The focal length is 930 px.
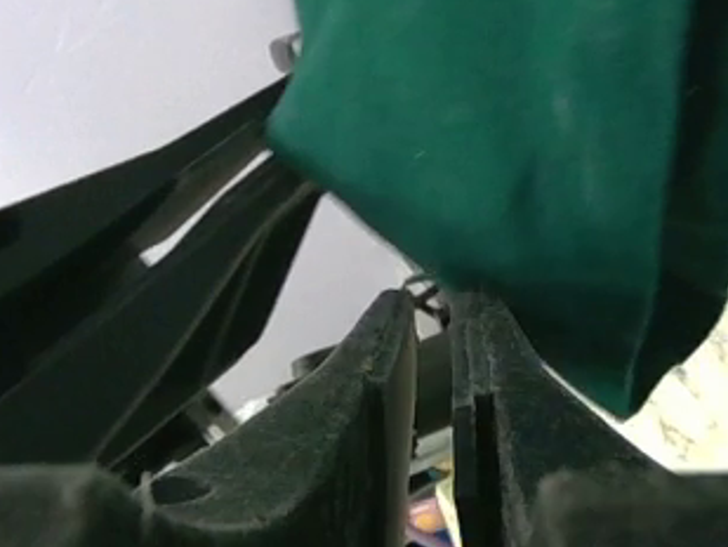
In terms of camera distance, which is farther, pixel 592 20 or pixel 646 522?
pixel 592 20

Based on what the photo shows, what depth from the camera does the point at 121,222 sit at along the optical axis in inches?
7.57

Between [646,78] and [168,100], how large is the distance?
73.3 centimetres

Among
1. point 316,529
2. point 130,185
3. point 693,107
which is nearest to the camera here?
point 316,529

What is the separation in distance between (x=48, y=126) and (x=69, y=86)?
0.126 feet

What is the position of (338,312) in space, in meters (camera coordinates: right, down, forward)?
(-0.023, 0.037, 0.933)

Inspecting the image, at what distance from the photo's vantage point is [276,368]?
3.090 feet

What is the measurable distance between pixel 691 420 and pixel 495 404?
10.02 inches

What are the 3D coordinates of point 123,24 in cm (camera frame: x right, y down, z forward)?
(-19.6, -20.5, 77.6)

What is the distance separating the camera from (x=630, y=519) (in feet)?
0.11

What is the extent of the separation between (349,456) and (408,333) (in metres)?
0.04

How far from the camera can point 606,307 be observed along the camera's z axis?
14.2 centimetres

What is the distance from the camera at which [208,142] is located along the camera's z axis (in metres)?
0.20

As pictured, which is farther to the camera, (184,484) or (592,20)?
(592,20)

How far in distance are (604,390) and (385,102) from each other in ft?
0.20

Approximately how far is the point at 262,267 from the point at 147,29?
62.1 centimetres

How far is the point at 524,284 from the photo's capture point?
15.1cm

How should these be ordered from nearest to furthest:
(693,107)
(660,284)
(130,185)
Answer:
(693,107) < (660,284) < (130,185)

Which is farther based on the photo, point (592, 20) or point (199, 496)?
point (592, 20)

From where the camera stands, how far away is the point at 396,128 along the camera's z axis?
0.16 metres

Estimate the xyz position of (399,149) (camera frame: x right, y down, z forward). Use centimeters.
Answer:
(0.6, -2.1, 15.8)

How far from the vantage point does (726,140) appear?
108 millimetres

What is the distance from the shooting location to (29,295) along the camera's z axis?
18.7cm
